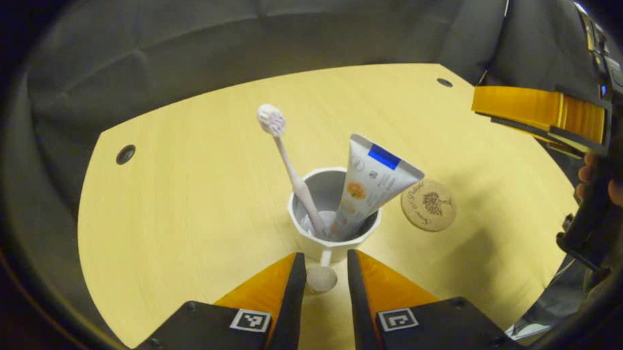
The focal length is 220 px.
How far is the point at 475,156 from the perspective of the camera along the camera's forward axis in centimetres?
38.5

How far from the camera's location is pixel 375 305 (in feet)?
0.260

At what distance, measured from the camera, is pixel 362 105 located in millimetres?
474

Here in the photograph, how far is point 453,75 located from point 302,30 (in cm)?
63.6

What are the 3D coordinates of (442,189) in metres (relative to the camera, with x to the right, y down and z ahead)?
(0.229, 0.032, 0.329)

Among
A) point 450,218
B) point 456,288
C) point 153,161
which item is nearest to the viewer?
point 456,288

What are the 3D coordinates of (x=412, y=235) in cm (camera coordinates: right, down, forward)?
(14.9, 10.5, 28.6)

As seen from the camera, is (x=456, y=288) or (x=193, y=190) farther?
(x=193, y=190)

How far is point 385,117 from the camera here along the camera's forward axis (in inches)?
17.54

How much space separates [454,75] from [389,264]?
0.857 metres

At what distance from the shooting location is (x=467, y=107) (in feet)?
1.657

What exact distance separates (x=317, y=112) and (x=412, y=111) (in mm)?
237

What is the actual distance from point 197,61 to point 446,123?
26.78 inches

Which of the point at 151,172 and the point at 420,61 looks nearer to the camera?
the point at 151,172

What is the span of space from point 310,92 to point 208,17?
36.6cm

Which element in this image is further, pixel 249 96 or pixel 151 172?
pixel 249 96

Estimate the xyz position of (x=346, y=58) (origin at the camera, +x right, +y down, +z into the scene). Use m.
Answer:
(0.106, -0.409, 0.573)

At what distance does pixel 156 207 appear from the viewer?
299 mm

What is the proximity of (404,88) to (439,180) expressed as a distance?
356mm

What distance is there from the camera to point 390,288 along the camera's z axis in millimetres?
94

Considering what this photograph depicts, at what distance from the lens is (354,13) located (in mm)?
432

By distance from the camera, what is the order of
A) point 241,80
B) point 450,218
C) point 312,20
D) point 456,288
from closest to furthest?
1. point 456,288
2. point 450,218
3. point 312,20
4. point 241,80

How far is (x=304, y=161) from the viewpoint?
1.206 ft
